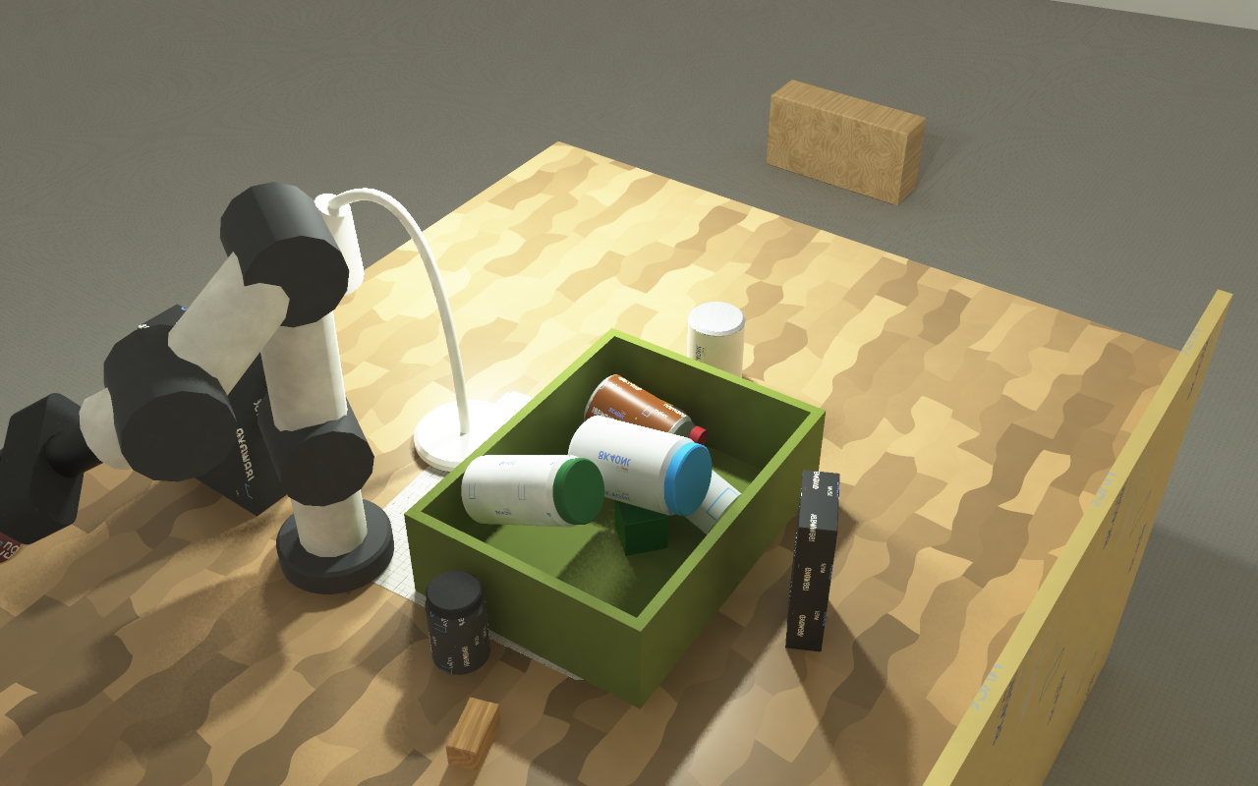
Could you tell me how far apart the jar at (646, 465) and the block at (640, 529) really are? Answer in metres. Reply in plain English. Between the jar at (646, 465) and the block at (640, 529), the distance is 0.12 meters.
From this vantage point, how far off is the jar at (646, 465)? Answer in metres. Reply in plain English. The distance from the camera to the jar at (646, 465) is 1.42 meters.
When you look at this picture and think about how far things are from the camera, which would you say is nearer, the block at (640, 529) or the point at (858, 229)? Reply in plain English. Checking the block at (640, 529) against the point at (858, 229), the one with less depth is the block at (640, 529).
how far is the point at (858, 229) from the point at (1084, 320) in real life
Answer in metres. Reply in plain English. The point at (858, 229) lies at a distance from the point at (1084, 320) of about 1.43 meters.
